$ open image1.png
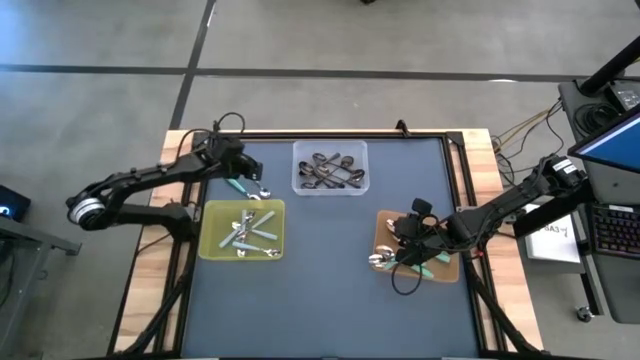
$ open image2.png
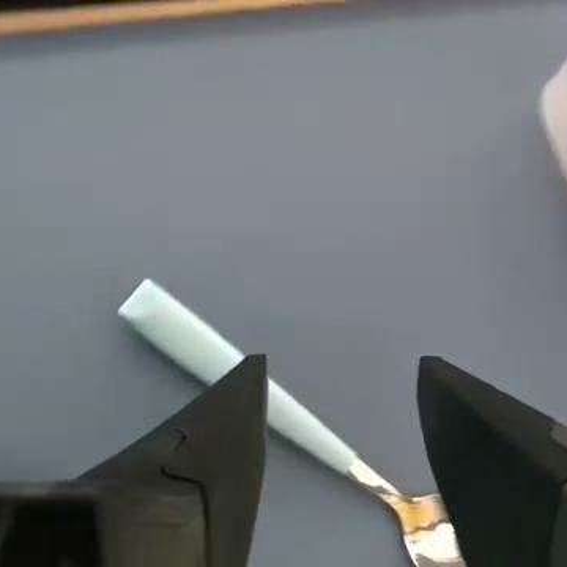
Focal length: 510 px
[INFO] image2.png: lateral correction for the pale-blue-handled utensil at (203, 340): Left: 1.6 inches
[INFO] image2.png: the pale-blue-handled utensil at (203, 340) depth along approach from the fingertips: 2.1 inches
